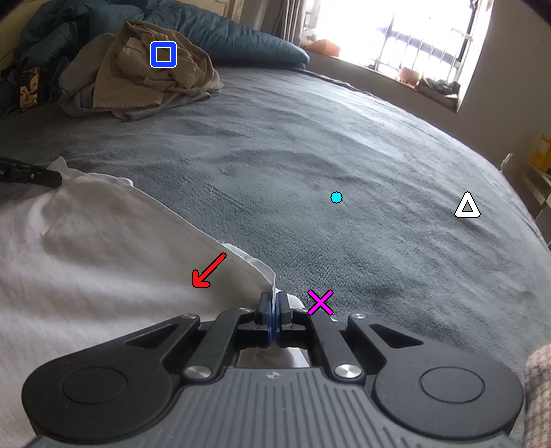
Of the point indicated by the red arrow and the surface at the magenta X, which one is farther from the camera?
surface at the magenta X
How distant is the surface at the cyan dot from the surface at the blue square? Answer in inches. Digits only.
19.6
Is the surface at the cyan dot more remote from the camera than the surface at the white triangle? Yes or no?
No
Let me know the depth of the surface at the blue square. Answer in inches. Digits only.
16.9
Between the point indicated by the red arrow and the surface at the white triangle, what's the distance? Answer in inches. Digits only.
20.2
